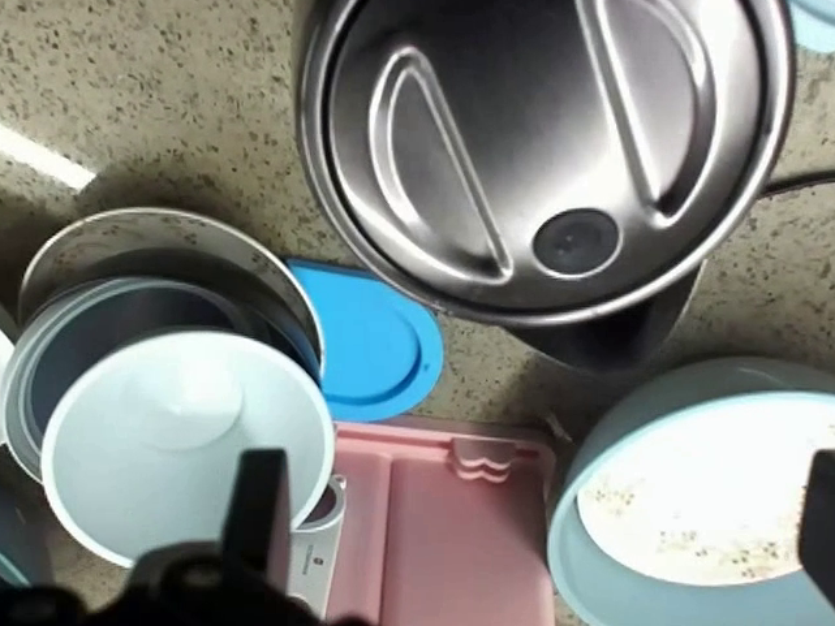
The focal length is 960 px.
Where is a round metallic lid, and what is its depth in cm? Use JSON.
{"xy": [551, 106], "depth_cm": 22.8}
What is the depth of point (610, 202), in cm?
24.2
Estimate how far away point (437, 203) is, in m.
0.25
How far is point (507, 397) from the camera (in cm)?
60.1
